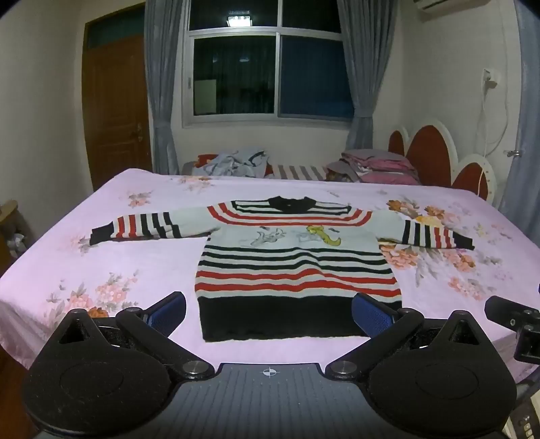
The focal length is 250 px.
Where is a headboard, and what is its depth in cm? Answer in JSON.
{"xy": [430, 151], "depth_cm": 156.8}
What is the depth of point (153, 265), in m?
0.520
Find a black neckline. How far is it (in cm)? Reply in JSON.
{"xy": [286, 205], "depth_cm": 82.9}
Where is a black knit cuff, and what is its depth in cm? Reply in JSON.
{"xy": [102, 233], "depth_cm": 59.9}
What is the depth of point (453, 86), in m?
1.228
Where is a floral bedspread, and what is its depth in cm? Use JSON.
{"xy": [62, 273], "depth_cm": 44.3}
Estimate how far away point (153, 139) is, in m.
2.177
